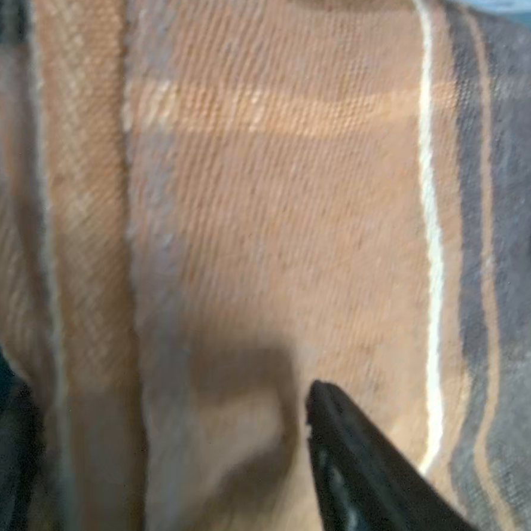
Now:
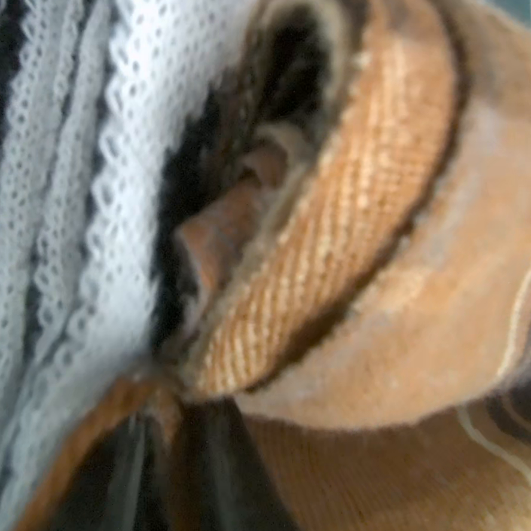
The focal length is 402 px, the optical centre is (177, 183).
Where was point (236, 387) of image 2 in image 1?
moved
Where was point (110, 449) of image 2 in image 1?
moved
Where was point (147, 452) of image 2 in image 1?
moved
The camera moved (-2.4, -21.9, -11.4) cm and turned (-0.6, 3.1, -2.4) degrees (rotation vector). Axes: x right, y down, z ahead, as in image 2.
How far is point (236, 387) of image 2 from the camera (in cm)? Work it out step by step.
Same point in image 1: it moved, so can't triangulate
Depth ≈ 7.1 cm
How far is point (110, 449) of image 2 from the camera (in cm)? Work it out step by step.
Same point in image 1: it moved, so can't triangulate
Depth ≈ 6.6 cm
